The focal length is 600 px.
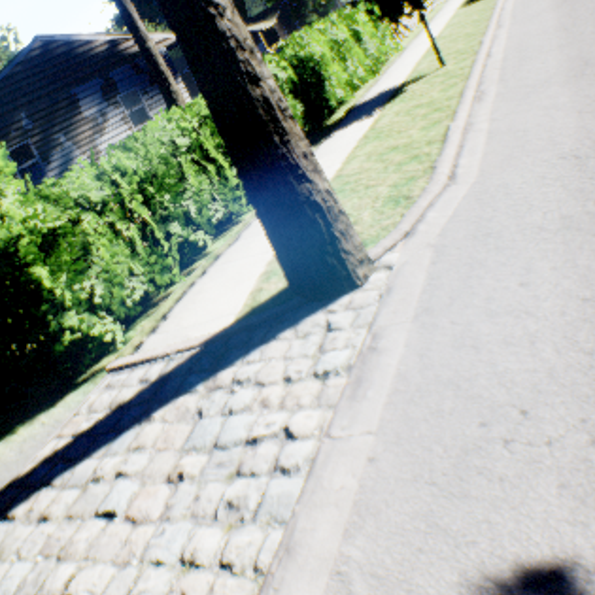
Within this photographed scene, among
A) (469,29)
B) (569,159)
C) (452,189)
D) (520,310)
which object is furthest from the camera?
(469,29)

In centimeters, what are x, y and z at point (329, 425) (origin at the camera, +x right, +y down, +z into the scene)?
(17, 85, 459)

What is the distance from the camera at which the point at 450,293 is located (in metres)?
5.55

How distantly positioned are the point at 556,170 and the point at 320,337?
324 cm

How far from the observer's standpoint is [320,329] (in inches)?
232

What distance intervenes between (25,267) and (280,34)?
69.5m

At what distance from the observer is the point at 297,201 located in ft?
19.7

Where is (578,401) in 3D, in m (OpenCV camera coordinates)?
(1.51, 0.52, 3.93)

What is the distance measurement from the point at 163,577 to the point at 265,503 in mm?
751

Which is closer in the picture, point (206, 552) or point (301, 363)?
point (206, 552)

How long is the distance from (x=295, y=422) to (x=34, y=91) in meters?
19.6

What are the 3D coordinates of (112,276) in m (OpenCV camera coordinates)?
(-2.37, -0.26, 7.50)

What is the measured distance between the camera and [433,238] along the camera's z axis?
6.67 m

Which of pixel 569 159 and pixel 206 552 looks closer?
pixel 206 552

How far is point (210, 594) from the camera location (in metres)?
3.71

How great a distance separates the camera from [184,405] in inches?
222

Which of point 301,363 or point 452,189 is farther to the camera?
point 452,189

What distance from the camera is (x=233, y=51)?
216 inches

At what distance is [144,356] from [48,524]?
93.2 inches

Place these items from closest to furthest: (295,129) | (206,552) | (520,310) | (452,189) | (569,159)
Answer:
1. (206,552)
2. (520,310)
3. (295,129)
4. (569,159)
5. (452,189)

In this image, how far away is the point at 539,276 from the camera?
17.2ft

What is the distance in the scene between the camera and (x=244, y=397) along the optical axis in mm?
5366

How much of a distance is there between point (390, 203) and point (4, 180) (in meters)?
5.21
